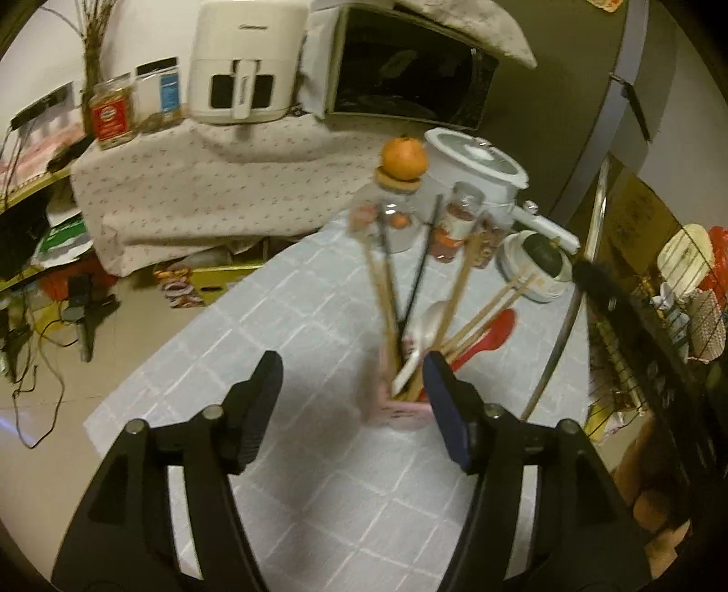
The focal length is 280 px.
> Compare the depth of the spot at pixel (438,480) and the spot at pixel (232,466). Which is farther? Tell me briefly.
The spot at pixel (438,480), I'd say.
